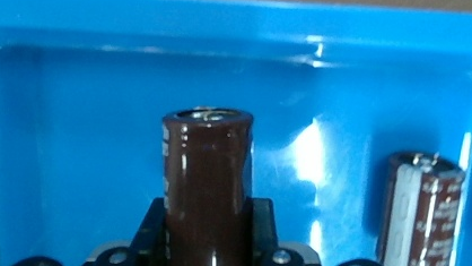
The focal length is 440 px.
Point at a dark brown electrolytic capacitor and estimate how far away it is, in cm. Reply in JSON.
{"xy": [206, 147], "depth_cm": 12.6}
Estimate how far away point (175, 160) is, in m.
0.129
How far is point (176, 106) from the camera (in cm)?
18.9
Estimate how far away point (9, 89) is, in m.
0.187
